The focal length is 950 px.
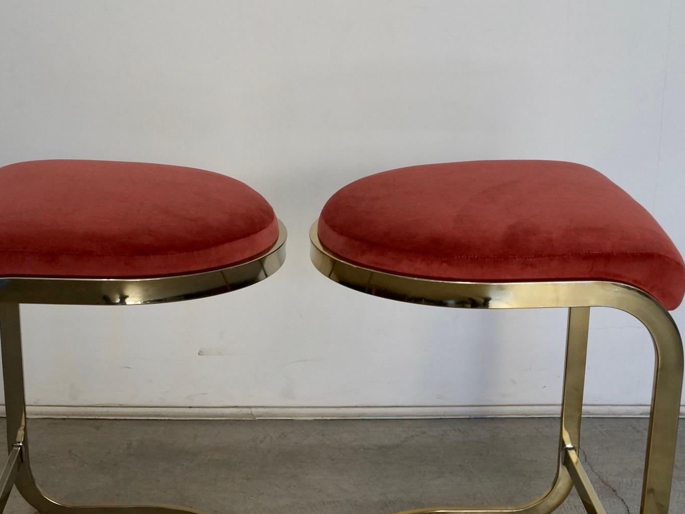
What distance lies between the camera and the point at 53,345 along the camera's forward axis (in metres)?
2.06

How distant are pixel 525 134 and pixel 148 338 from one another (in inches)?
36.0

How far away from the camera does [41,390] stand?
208 cm

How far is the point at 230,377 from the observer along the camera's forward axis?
2090mm

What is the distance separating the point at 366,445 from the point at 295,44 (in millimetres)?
842

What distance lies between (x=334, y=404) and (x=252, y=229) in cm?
96

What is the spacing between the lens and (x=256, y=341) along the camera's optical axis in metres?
2.07

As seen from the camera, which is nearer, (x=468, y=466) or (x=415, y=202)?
(x=415, y=202)

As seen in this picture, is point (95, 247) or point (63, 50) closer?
point (95, 247)

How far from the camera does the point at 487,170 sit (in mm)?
1414

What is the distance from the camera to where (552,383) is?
2.15 metres

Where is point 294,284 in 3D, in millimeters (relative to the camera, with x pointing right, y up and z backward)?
(-104, -59, -2042)

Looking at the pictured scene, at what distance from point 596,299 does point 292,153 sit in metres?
0.95

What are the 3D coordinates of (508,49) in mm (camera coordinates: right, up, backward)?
(333, 417, -1950)

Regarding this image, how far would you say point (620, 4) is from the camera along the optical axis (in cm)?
195

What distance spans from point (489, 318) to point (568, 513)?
49 cm

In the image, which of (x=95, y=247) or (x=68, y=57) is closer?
(x=95, y=247)

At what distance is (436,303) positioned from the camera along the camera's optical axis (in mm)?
1166

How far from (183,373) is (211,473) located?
290 mm

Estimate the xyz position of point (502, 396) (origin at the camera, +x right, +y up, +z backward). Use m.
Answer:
(0.36, -0.31, -2.15)

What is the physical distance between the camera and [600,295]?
1.16 meters
